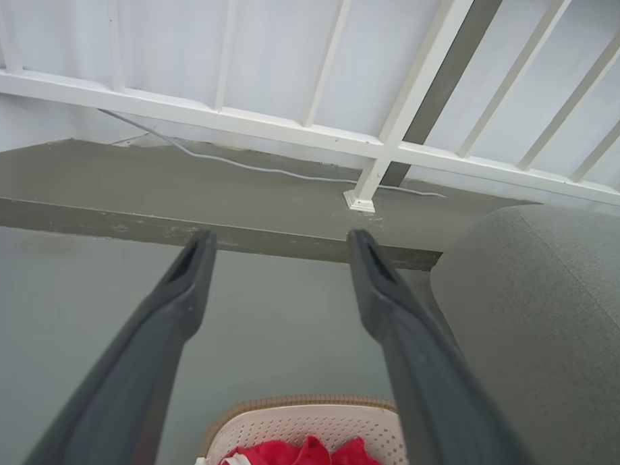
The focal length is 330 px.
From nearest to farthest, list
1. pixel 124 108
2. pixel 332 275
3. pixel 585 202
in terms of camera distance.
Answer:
pixel 124 108
pixel 332 275
pixel 585 202

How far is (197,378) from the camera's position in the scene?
514 millimetres

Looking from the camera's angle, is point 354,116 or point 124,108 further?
point 354,116

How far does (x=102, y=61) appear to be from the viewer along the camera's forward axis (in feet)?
2.21

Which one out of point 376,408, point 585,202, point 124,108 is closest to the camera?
point 376,408

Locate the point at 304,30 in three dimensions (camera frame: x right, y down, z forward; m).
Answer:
(-0.012, -0.499, 0.792)

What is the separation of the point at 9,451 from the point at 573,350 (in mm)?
717

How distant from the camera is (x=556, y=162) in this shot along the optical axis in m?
1.02

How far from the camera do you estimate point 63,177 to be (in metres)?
0.63

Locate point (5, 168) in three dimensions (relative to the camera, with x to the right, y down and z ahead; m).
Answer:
(-0.627, -0.132, 0.592)

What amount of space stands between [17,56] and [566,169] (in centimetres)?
139.4

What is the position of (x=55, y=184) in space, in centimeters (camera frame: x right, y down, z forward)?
(-51.8, -9.8, 60.7)

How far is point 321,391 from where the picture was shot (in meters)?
0.57

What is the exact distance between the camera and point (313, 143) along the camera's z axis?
0.72m

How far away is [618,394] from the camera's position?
0.38 metres

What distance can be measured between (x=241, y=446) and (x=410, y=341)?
1.526 ft

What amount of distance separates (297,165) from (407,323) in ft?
2.94

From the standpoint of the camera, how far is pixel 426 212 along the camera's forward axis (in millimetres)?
960

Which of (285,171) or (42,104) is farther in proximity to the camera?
(285,171)

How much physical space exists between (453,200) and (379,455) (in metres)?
0.79

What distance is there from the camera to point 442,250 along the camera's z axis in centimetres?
84.9

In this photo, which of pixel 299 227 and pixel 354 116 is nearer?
pixel 299 227

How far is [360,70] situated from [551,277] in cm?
67.0
